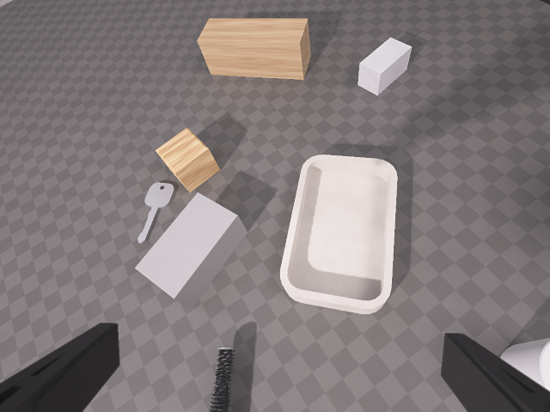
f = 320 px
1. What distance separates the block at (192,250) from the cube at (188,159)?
around 7.4 centimetres
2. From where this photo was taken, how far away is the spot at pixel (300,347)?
around 20.2 centimetres
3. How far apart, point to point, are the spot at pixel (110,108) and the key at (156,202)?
around 14.3 centimetres
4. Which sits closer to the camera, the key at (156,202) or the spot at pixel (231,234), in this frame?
the spot at pixel (231,234)
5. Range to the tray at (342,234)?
around 22.8 centimetres
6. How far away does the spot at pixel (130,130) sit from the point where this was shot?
around 31.8 centimetres
